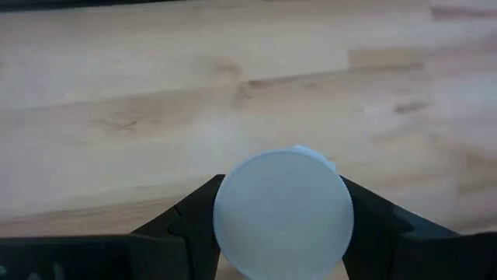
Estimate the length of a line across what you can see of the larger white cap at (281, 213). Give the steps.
Physical span ≈ 4.5 cm
Edge pixels: (213, 213), (352, 213)
Apparent span = 352 - 213 = 139 px
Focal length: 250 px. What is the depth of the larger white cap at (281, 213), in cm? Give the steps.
Depth = focal length * physical span / apparent span = 250 * 4.5 / 139 = 8.1 cm
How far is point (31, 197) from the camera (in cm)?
22.6
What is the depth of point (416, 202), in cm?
26.7
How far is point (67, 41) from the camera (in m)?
0.248
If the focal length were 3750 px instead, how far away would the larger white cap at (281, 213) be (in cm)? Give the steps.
Depth = focal length * physical span / apparent span = 3750 * 4.5 / 139 = 121.4 cm
